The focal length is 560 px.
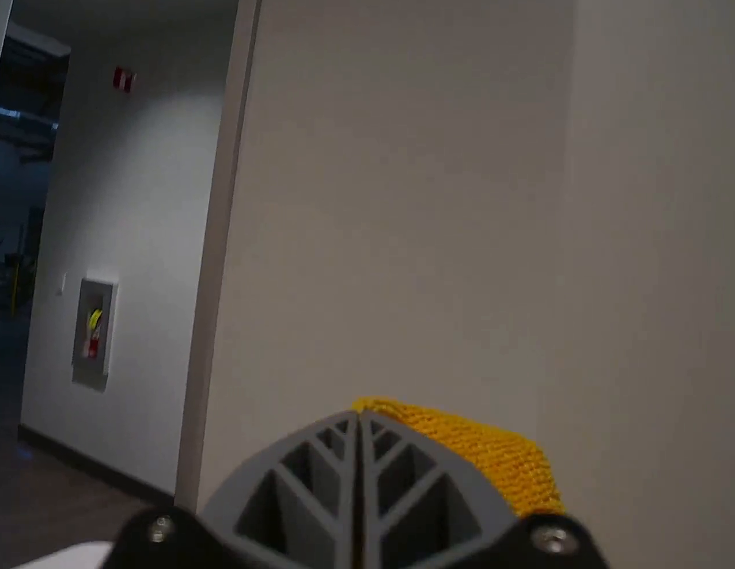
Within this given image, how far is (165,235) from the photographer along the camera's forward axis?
9.399 feet

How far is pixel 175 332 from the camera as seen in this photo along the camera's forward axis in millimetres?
2780

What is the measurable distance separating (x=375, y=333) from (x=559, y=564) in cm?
51.7

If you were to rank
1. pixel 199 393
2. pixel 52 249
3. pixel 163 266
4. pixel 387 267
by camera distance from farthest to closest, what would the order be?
pixel 52 249 > pixel 163 266 > pixel 199 393 > pixel 387 267

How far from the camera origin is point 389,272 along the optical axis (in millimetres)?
583

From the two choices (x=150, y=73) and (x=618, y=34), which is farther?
(x=150, y=73)

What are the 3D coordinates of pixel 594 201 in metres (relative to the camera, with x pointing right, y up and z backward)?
(0.099, 0.035, -0.237)

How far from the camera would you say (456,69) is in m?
0.56

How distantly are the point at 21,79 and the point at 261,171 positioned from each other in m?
3.63

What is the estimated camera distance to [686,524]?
0.690 feet

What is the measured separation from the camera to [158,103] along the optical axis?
296.2 centimetres

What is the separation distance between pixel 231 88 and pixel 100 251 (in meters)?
2.78

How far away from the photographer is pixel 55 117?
3530mm

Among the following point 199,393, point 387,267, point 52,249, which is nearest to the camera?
point 387,267

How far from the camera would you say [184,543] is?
0.252ft

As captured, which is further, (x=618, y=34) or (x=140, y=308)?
(x=140, y=308)

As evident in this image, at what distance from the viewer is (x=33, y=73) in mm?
3415

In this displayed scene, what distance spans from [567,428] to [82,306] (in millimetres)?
3423

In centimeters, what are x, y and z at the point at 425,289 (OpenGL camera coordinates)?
(6.0, -0.6, -56.4)

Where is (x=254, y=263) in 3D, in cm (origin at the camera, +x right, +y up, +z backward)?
(-13.3, 2.4, -66.5)

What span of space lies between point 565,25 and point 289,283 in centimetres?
39.4

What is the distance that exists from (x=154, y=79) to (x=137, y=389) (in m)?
1.70
